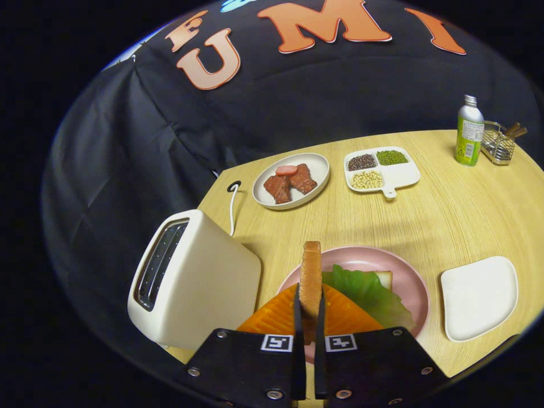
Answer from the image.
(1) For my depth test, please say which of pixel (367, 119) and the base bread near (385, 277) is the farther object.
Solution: pixel (367, 119)
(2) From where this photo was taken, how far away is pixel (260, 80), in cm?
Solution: 53.6
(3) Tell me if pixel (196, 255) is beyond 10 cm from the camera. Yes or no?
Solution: yes
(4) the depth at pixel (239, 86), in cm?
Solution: 58.1
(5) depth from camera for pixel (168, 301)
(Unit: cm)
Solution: 13.8
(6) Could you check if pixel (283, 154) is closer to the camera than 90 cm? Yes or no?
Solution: yes
